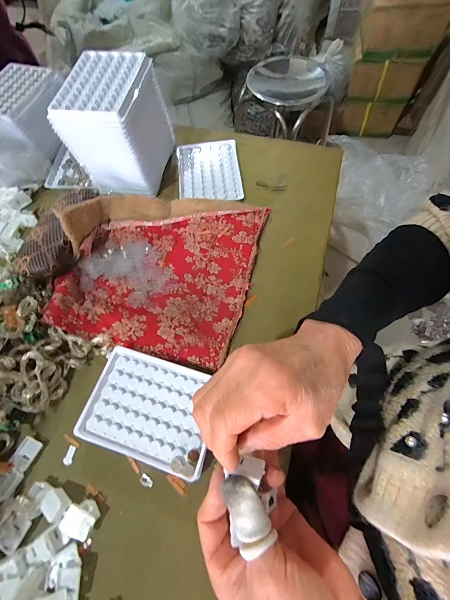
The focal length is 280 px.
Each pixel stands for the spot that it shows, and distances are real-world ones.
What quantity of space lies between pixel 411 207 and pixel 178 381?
4.025 ft

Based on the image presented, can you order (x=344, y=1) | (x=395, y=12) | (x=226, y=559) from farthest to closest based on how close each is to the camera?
1. (x=344, y=1)
2. (x=395, y=12)
3. (x=226, y=559)

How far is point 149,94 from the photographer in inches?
15.05

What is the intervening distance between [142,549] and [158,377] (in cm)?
15.2

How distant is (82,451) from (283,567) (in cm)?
22.3

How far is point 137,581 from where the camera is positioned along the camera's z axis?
249mm

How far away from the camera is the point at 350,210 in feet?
4.28

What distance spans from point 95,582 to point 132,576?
0.03 metres

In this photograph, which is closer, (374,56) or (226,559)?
(226,559)

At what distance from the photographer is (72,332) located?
327mm

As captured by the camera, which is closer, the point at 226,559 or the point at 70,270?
the point at 226,559

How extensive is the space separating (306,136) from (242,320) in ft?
5.05

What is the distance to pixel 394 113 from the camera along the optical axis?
144.4 cm

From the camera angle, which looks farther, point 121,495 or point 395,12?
point 395,12

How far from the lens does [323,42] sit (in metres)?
2.13

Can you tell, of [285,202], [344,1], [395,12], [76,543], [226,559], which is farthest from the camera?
[344,1]

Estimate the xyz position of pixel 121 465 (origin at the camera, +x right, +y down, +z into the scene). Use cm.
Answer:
(-10.5, 16.8, 28.8)

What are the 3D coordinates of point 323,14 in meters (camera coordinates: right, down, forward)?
(0.693, -2.013, 1.999)

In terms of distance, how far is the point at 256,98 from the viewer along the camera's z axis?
979 mm

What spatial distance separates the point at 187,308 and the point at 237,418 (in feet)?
0.66

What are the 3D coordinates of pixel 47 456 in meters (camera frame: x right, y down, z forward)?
(-0.185, 0.164, 0.295)

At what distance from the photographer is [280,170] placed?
44.9 centimetres

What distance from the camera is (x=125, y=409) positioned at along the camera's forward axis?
290 millimetres
